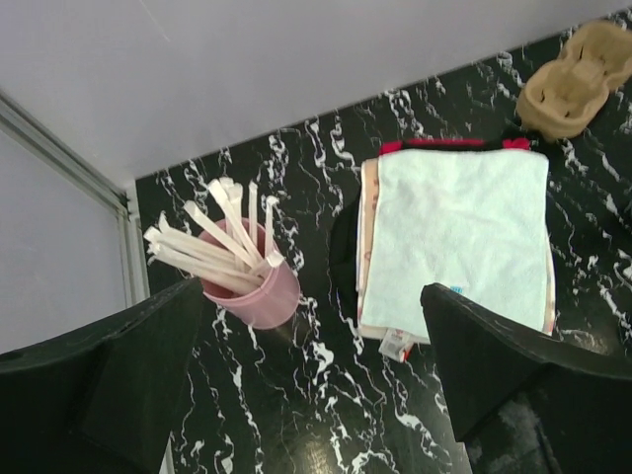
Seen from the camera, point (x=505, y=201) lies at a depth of 53.3 cm.
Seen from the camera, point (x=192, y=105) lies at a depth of 60.6 cm.
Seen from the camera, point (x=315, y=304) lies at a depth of 57.3 cm.
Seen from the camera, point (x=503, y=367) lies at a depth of 8.7 cm.
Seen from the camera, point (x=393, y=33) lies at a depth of 60.4 cm.
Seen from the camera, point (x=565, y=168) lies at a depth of 60.5 cm.
